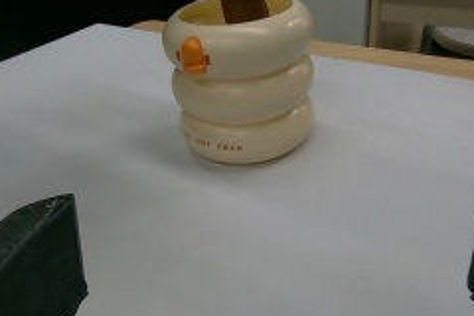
What would you say the width of the cream ringed ceramic holder is? Answer: About 9.7 centimeters.
Depth reading at the cream ringed ceramic holder? Answer: About 27.0 centimeters.
